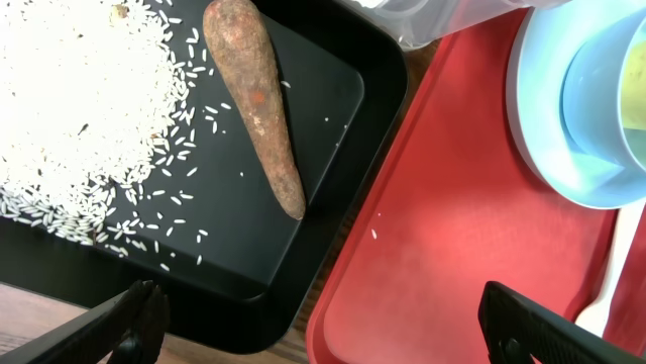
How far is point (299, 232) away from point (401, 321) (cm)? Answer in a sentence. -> The Euclidean distance from point (299, 232) to point (401, 321) measures 10.5 cm.
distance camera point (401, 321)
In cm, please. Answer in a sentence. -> Point (401, 321) is at a depth of 24.0 cm.
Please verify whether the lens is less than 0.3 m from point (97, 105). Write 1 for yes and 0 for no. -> 1
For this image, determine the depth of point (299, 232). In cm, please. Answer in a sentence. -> The depth of point (299, 232) is 21.0 cm.
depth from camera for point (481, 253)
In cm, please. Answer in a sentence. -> In camera coordinates, point (481, 253) has a depth of 24.9 cm.
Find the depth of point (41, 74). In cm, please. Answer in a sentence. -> From the lens, point (41, 74) is about 16.7 cm away.
